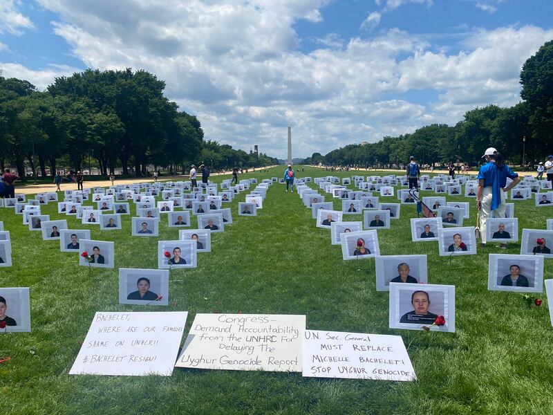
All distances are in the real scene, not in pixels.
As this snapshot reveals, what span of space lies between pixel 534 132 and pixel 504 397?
59336 mm

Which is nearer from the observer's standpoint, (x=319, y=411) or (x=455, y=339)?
(x=319, y=411)

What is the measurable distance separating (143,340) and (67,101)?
62.4 m

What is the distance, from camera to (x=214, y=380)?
12.1ft

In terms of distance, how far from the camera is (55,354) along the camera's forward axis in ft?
13.9

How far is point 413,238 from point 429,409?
538 centimetres

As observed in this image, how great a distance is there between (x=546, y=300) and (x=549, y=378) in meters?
2.39

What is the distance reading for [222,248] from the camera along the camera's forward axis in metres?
9.27

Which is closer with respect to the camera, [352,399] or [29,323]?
[352,399]

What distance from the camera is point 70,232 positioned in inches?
299

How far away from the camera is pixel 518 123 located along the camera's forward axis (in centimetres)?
6200

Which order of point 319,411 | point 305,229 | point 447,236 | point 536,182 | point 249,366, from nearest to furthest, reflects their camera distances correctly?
point 319,411 → point 249,366 → point 447,236 → point 305,229 → point 536,182

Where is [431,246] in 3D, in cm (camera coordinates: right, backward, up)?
(363, -908, -91)

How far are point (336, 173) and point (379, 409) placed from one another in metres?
67.4

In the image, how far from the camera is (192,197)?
1825cm

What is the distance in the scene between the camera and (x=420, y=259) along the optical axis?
4.99 metres

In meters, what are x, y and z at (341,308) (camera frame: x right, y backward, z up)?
(0.90, -5.36, -1.40)

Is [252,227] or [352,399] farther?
[252,227]

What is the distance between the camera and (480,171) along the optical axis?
8195 millimetres

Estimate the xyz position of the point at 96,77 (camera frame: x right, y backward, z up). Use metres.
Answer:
(-30.19, -65.00, 21.85)

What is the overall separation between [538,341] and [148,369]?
13.8 ft

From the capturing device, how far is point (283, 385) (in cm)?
357

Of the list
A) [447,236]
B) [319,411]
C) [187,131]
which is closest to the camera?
[319,411]
